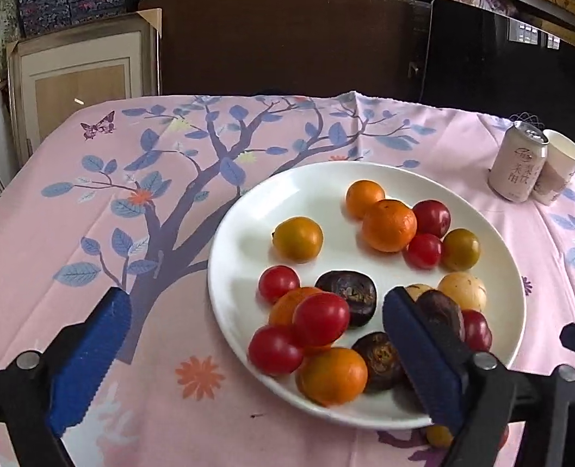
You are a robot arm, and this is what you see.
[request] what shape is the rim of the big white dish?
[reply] round
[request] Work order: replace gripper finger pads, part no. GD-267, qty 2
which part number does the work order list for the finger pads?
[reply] GD-267
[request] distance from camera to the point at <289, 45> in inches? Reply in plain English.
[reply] That's 36.3 inches.
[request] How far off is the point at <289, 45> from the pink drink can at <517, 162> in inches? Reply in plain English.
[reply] Best guess: 32.4 inches.
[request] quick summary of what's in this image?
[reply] Two blue-padded gripper fingers are over a table with a pink tree-print cloth, where a white bowl holds red, orange and dark round produce, with a can behind it.
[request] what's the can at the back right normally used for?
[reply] holding a drink
